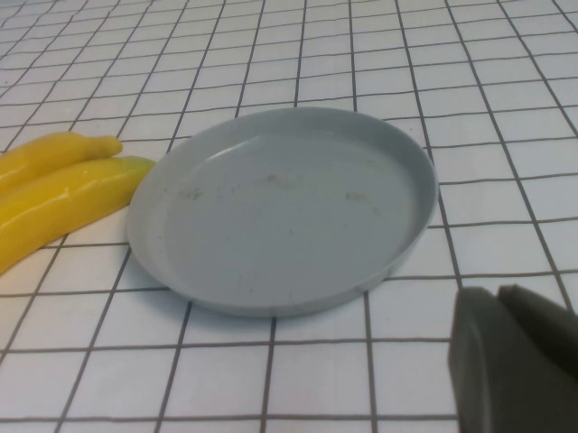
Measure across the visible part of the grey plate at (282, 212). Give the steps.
True size ~ 18.1 cm
Edge pixels: (129, 212), (432, 212)
Size in the image = 432 - 129 = 303 px
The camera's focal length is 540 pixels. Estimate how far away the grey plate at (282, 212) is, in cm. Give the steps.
Distance from the camera = focal length * true size / size in the image = 540 * 18.1 / 303 = 32.3 cm
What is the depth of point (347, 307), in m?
0.282
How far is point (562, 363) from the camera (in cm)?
8.7
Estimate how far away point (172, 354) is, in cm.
27.3
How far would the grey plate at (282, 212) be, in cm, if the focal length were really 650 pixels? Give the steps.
Distance from the camera = focal length * true size / size in the image = 650 * 18.1 / 303 = 38.8 cm
